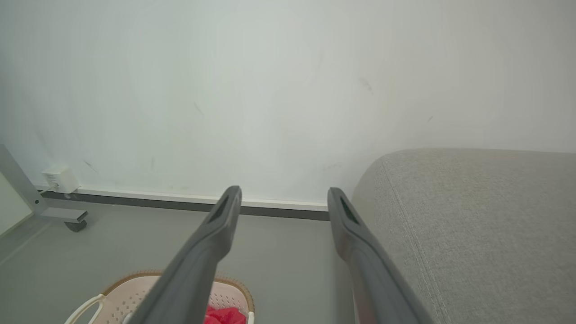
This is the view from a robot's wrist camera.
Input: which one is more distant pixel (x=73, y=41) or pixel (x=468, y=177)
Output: pixel (x=73, y=41)
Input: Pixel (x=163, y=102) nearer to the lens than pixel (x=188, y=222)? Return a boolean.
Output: true
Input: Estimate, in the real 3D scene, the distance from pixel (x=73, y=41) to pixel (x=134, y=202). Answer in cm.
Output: The distance is about 53.4 centimetres.
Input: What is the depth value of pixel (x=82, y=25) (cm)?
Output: 50.1 centimetres or so.
